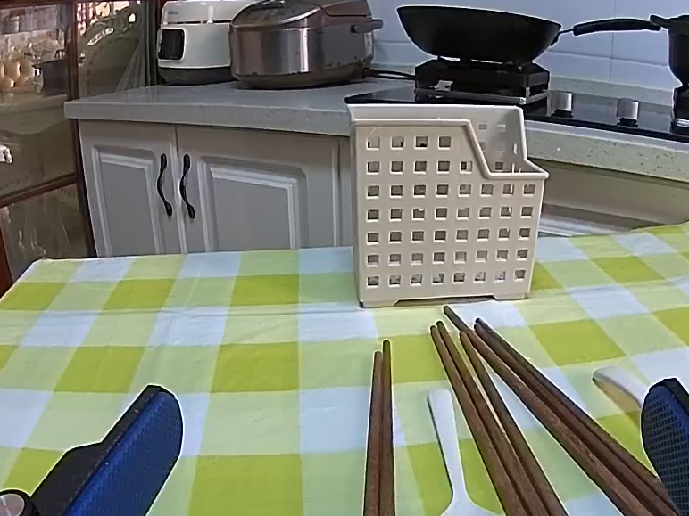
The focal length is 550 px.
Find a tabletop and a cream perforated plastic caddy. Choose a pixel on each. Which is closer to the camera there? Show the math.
Tabletop: at (250, 406), depth ≈ 30.3 cm
Cream perforated plastic caddy: at (445, 204), depth ≈ 40.1 cm
Comparison: 30.3 < 40.1
Answer: tabletop
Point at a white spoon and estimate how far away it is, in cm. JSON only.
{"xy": [467, 503], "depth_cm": 23.7}
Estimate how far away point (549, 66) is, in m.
1.22
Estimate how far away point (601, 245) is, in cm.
56.5
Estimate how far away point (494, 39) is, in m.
0.88
